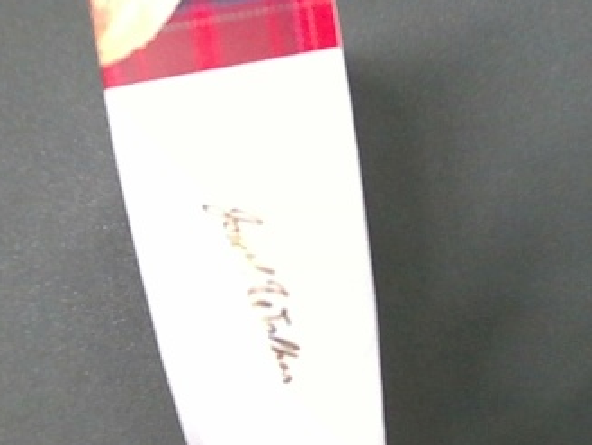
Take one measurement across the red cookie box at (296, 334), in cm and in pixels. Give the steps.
Actual span ≈ 3.6 cm
Edges: (161, 355), (376, 322)
Apparent span = √((376 − 161)² + (355 − 322)²) = 218 px
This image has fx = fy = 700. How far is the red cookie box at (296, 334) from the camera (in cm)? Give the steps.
Depth = focal length × actual span ÷ apparent span = 700 × 3.6 ÷ 218 = 11.6 cm
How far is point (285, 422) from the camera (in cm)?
11.0
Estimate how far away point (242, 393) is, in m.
0.110
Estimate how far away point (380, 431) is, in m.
0.118
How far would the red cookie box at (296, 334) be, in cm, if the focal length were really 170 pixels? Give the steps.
Depth = focal length × actual span ÷ apparent span = 170 × 3.6 ÷ 218 = 2.8 cm
